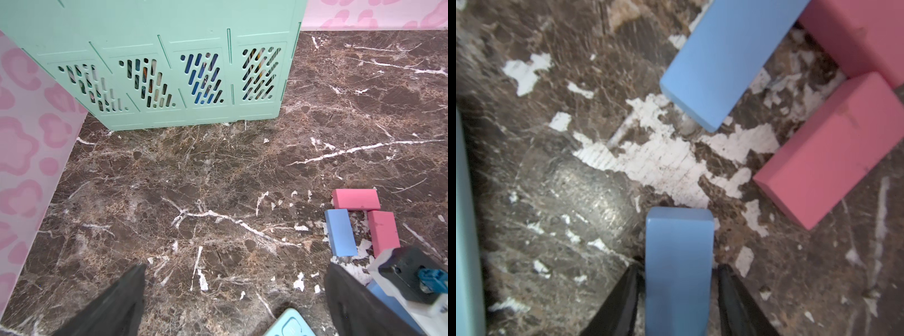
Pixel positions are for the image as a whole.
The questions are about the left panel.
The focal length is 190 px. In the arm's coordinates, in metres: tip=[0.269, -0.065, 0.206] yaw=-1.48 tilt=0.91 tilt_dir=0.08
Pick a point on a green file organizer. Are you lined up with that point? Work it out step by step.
Green file organizer: pixel (175, 73)
Spot straight below the gripper: (234, 266)
Offset right in the image ≈ -0.080 m
Offset up in the image ≈ 0.227 m
Image right, in the arm's axes = (cos(yaw), sin(yaw)) = (cos(-1.48), sin(-1.48)) = (0.091, -0.996)
Image up, in the arm's axes = (-sin(yaw), cos(yaw)) = (0.996, 0.091)
Move = offset right × image right + offset up × image up = -0.080 × (0.091, -0.996) + 0.227 × (0.996, 0.091) = (0.219, 0.100) m
Goal = tip + move = (0.269, -0.065) + (0.219, 0.100) = (0.488, 0.035) m
Length of the move = √(0.219² + 0.100²) = 0.241 m
Lined up (within 0.02 m)? 0.241 ≥ 0.02, so no
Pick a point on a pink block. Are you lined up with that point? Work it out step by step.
Pink block: pixel (356, 199)
Spot straight below the gripper: (234, 266)
Offset right in the image ≈ 0.184 m
Offset up in the image ≈ 0.084 m
Image right, in the arm's axes = (cos(yaw), sin(yaw)) = (cos(-1.48), sin(-1.48)) = (0.091, -0.996)
Image up, in the arm's axes = (-sin(yaw), cos(yaw)) = (0.996, 0.091)
Move = offset right × image right + offset up × image up = 0.184 × (0.091, -0.996) + 0.084 × (0.996, 0.091) = (0.100, -0.176) m
Goal = tip + move = (0.269, -0.065) + (0.100, -0.176) = (0.369, -0.241) m
Length of the move = √(0.100² + (-0.176)²) = 0.202 m
Lined up (within 0.02 m)? 0.202 ≥ 0.02, so no
